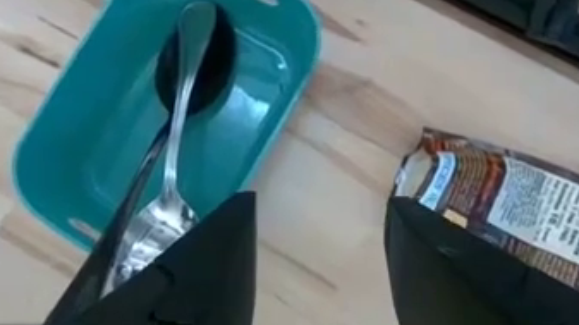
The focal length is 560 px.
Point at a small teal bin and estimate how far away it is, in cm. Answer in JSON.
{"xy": [102, 114], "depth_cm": 31.1}
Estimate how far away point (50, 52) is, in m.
0.336
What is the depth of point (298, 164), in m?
0.318
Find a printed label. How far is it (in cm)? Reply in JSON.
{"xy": [548, 208], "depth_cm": 30.4}
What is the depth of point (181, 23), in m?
0.319
